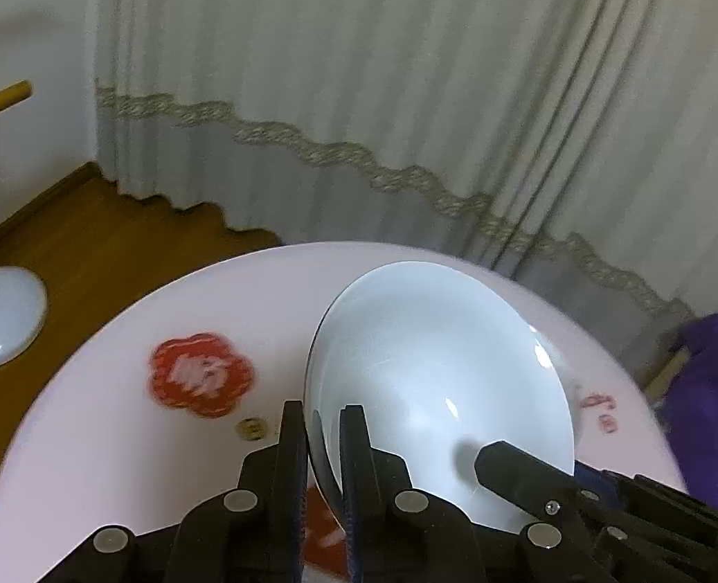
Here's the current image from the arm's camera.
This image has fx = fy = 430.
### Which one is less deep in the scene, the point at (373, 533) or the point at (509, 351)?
the point at (373, 533)

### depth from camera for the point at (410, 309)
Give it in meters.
0.176 meters

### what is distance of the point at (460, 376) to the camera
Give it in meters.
0.189 meters

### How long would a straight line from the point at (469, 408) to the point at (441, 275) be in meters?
0.061 meters

